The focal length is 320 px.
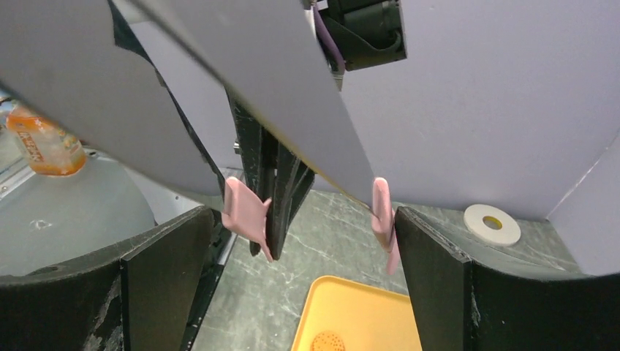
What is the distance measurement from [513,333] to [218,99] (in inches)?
27.72

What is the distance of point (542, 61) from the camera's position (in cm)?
56.5

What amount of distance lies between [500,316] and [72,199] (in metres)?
0.82

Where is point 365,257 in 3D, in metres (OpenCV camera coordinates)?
(0.097, 0.163, 0.625)

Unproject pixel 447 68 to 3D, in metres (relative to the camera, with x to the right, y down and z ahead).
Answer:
(0.246, -0.197, 0.588)

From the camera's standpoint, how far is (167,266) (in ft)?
0.34

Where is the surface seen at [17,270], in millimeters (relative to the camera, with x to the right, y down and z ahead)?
(-503, 163, 531)

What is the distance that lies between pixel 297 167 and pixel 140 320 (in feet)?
0.47

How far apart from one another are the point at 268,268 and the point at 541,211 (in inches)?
26.38

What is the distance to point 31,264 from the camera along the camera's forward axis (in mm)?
542

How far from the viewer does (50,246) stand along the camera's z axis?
0.57m

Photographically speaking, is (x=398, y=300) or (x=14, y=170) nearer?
(x=398, y=300)

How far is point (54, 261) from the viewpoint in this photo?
0.55 m

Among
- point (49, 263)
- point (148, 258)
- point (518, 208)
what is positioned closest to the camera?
point (148, 258)

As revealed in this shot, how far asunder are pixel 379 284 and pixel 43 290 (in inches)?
22.63

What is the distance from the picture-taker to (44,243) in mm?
579

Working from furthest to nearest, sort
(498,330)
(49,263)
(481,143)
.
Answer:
(481,143)
(49,263)
(498,330)

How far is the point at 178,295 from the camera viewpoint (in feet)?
0.36

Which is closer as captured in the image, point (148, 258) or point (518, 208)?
point (148, 258)

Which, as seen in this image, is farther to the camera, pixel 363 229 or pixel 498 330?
pixel 363 229

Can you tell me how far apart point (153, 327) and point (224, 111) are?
66.1 cm

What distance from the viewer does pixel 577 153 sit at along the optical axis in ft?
2.18

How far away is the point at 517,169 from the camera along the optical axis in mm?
703
